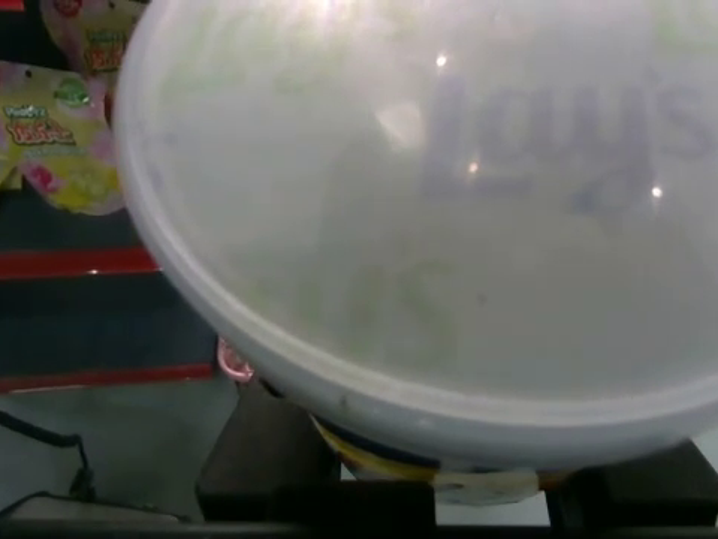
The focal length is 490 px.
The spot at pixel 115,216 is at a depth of seventy-two centimetres.
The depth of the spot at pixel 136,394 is one hundred eleven centimetres.
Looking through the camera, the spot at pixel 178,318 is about one hundred six centimetres away.
